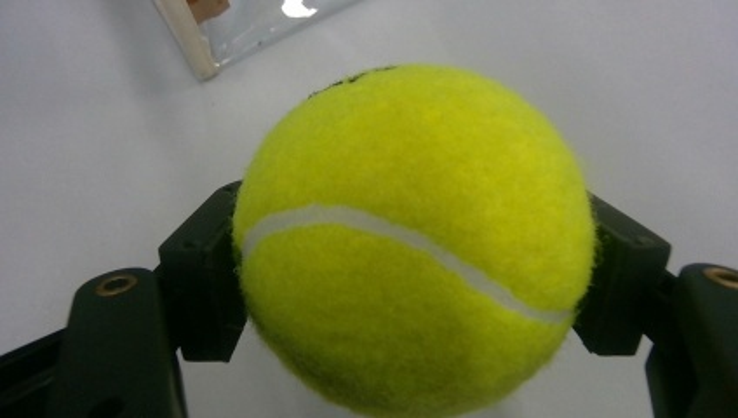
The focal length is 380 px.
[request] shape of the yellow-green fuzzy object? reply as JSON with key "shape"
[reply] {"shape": "sphere"}
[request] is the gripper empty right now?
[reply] No, there's a tennis ball between its jaws.
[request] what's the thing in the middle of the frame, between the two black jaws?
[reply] a tennis ball
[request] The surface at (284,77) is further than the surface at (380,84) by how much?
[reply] 0.126 m
